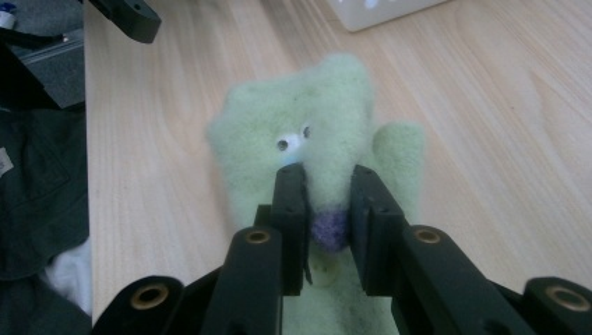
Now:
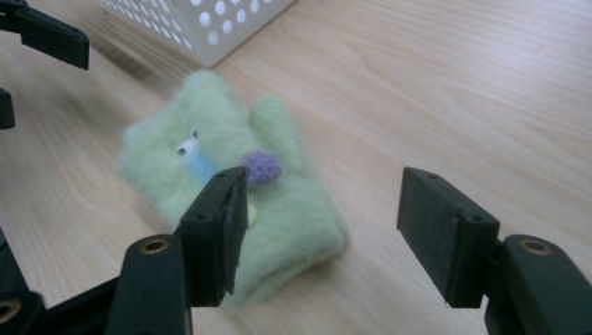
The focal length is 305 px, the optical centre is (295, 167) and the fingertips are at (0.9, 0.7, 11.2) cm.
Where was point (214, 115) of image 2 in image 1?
[335, 125]
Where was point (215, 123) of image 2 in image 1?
[331, 137]
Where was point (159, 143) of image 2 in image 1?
[263, 125]
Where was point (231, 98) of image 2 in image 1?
[368, 113]
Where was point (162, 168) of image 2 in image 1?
[255, 158]
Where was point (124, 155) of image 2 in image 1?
[221, 121]
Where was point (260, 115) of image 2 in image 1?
[392, 145]
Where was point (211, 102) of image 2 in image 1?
[342, 107]
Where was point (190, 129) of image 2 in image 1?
[303, 123]
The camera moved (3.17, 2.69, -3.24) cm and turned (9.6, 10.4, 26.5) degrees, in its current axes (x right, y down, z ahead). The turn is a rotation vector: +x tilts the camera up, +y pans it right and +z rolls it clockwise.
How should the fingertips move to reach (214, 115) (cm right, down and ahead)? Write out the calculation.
Match in image 1: (335, 125)
Lens distortion: small
Corrected for the turn = (335, 125) rotated by (-9.6, -10.4, -26.5) degrees = (270, 174)
Parallax in y = 174 - 115 = 59 px
Pixels from centre = 174 - 167 = 7 px
Depth = (focal length * move down - pixels from centre * move ahead) / parallax = (305 * 2.69 - 7 * (-3.24)) / 59 = (820.45 - (-22.68)) / 59 = 843.13 / 59 = 14.3 cm
Right of the camera = (x - centre x) * depth / focal length = (214 - 295) * 14.3 / 305 = -3.8 cm
Down from the camera = (y - centre y) * depth / focal length = (115 - 167) * 14.3 / 305 = -2.4 cm
Offset = (right, down, depth) - fingertips = (-3.8, -2.4, 14.3) - (0.9, 0.7, 11.2) = (-4.7, -3.1, 3.1) cm
Between the fingers? no
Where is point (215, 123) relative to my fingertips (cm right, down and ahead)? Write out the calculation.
Match in image 1: (331, 137)
Lens distortion: small
Corrected for the turn = (331, 137) rotated by (-9.6, -10.4, -26.5) degrees = (272, 186)
Parallax in y = 186 - 123 = 63 px
Pixels from centre = 186 - 167 = 19 px
Depth = (focal length * move down - pixels from centre * move ahead) / parallax = (305 * 2.69 - 19 * (-3.24)) / 63 = (820.45 - (-61.56)) / 63 = 882.01 / 63 = 14.0 cm
Right of the camera = (x - centre x) * depth / focal length = (215 - 295) * 14.0 / 305 = -3.7 cm
Down from the camera = (y - centre y) * depth / focal length = (123 - 167) * 14.0 / 305 = -2.0 cm
Offset = (right, down, depth) - fingertips = (-3.7, -2.0, 14.0) - (0.9, 0.7, 11.2) = (-4.6, -2.7, 2.8) cm
Between the fingers? no
